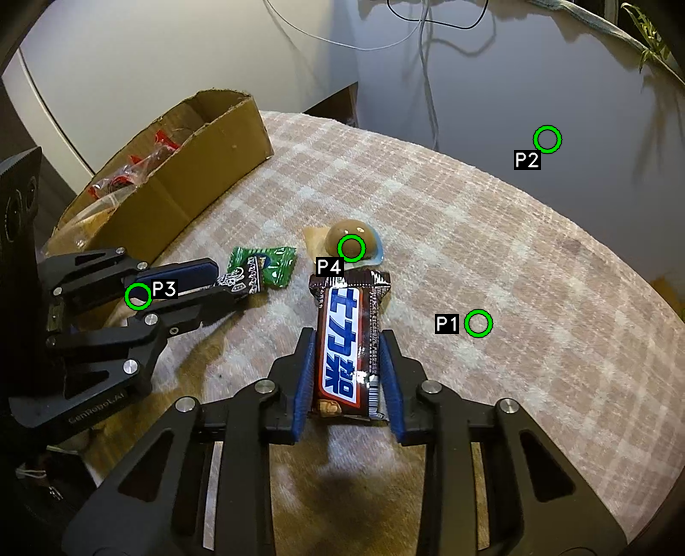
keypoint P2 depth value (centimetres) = 36.6
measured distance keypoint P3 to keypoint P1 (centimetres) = 18.9
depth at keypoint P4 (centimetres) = 14.1
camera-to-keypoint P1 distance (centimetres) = 12.3
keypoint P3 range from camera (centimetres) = 11.8
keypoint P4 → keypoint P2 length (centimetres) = 53.3
